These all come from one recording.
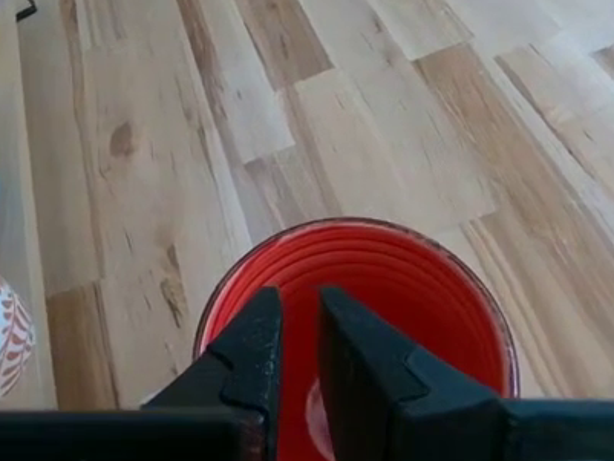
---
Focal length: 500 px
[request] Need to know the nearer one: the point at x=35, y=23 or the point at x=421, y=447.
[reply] The point at x=421, y=447
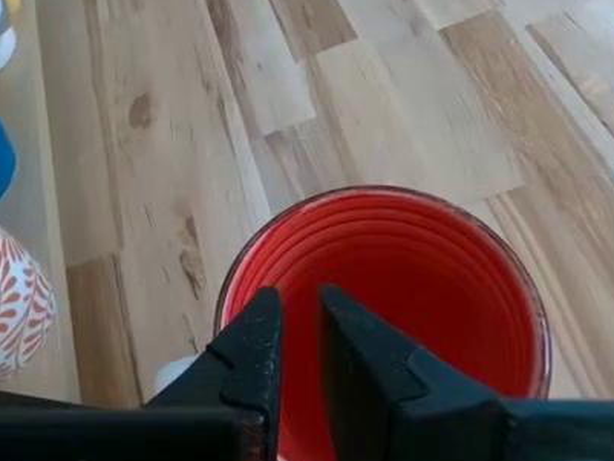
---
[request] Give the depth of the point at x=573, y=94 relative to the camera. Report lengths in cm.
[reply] Approx. 28 cm
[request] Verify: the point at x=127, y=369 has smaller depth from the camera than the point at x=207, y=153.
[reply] Yes
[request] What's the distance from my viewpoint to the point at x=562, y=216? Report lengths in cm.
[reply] Approx. 25 cm
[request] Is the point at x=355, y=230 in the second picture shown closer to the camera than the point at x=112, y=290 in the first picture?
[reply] Yes
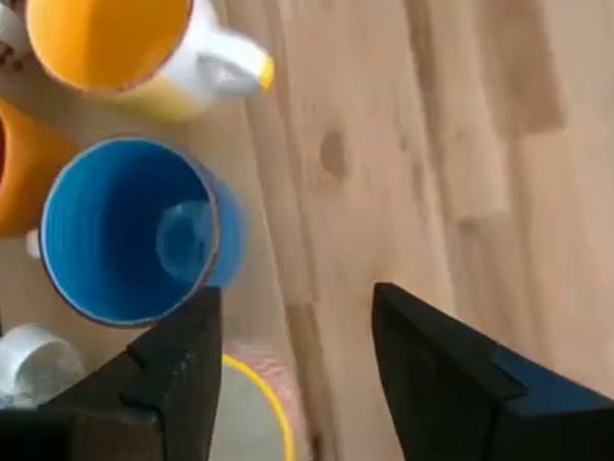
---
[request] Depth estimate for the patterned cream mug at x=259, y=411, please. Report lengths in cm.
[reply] Approx. 20 cm
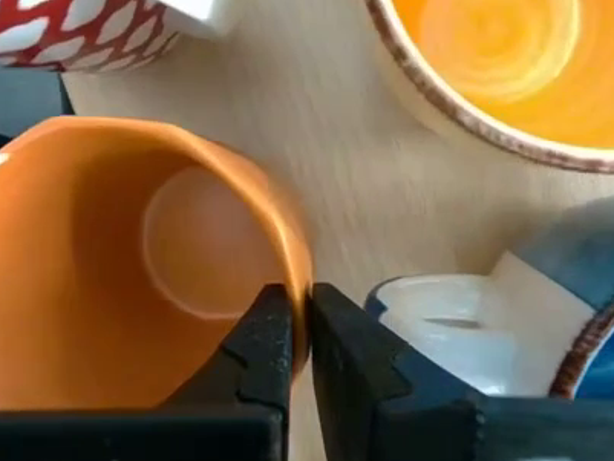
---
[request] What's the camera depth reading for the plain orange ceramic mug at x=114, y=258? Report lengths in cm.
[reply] Approx. 15 cm
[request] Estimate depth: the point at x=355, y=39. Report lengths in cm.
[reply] Approx. 18 cm
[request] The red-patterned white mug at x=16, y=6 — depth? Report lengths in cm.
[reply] Approx. 9 cm
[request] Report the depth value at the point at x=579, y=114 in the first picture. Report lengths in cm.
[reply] Approx. 29 cm
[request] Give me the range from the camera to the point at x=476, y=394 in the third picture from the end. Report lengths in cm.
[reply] Approx. 6 cm
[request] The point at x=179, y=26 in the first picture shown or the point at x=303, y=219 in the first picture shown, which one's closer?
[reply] The point at x=303, y=219 in the first picture shown
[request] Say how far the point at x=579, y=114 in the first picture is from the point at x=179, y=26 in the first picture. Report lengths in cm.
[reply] Approx. 28 cm
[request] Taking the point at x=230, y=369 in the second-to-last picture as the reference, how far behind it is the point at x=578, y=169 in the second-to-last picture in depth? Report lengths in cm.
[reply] Approx. 14 cm
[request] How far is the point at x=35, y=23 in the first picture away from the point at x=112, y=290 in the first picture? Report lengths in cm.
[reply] Approx. 29 cm
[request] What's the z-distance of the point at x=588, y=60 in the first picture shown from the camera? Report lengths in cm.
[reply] Approx. 31 cm
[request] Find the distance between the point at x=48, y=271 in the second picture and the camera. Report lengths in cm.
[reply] Approx. 23 cm
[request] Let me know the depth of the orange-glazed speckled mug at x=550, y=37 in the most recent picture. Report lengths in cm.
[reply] Approx. 17 cm
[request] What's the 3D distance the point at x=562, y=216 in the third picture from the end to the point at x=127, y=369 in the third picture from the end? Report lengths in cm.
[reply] Approx. 23 cm
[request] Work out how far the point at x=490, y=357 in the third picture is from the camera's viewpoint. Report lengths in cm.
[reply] Approx. 8 cm
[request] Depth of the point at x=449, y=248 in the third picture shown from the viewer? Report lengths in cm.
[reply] Approx. 35 cm
